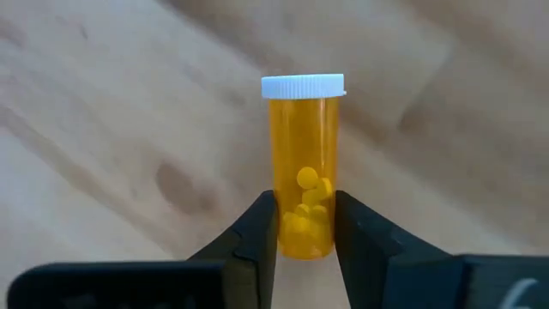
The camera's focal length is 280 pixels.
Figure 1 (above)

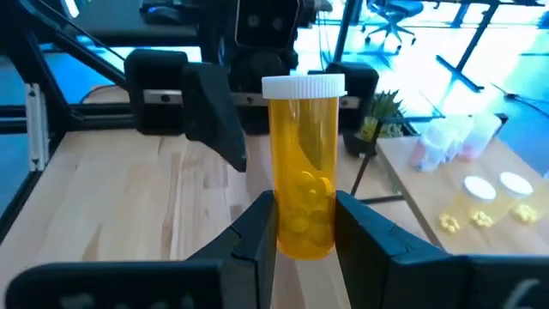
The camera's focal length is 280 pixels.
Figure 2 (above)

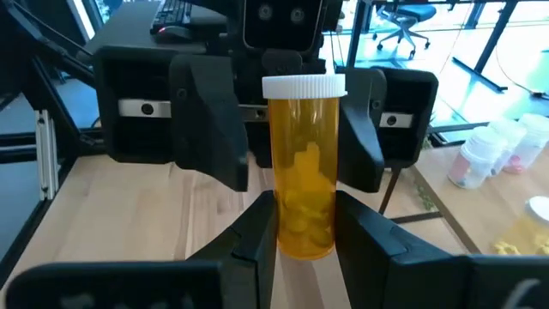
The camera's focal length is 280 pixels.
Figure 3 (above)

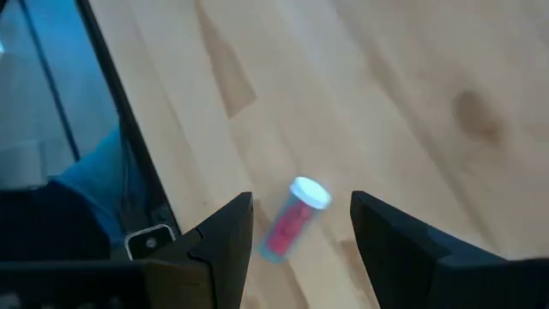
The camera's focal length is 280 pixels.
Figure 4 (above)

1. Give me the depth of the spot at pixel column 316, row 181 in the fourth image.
20.5 cm
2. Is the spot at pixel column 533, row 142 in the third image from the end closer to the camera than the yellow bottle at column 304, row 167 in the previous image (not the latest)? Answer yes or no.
No
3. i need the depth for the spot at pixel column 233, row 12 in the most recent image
23.2 cm
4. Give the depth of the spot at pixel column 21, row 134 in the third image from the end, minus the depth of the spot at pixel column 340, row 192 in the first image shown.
43.3 cm
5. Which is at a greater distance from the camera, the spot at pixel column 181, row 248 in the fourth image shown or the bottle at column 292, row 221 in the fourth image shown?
The bottle at column 292, row 221 in the fourth image shown
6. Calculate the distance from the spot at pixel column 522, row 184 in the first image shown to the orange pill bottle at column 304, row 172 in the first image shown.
8.0 cm
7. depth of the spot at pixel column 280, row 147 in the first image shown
9.3 cm
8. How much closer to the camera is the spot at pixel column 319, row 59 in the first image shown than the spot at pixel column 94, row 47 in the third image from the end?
38.1 cm
